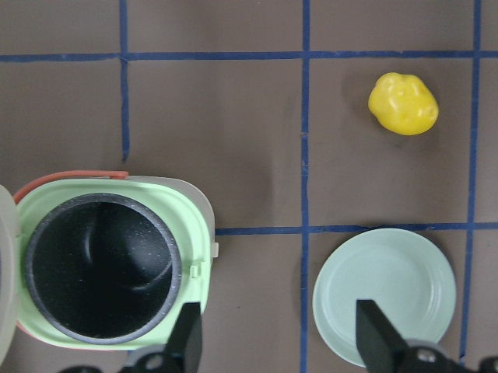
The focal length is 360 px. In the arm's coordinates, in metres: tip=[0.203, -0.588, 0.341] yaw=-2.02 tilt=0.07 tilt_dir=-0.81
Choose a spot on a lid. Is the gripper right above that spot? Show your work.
Lid: pixel (9, 217)
Spot straight below the gripper: (254, 221)
Error right in the image ≈ -0.216 m
Error up in the image ≈ 0.033 m
Image right, in the arm's axes = (cos(yaw), sin(yaw)) = (cos(-2.02), sin(-2.02)) = (-0.434, -0.901)
Image up, in the arm's axes = (-sin(yaw), cos(yaw)) = (0.901, -0.434)
Move = error right · image right + error up · image up = -0.216 · (-0.434, -0.901) + 0.033 · (0.901, -0.434) = (0.123, 0.180) m
Goal = tip + move = (0.203, -0.588) + (0.123, 0.180) = (0.326, -0.408) m
Distance to move = √(0.123² + 0.180²) = 0.218 m
Lined up (within 0.02 m)? 0.218 ≥ 0.02, so no
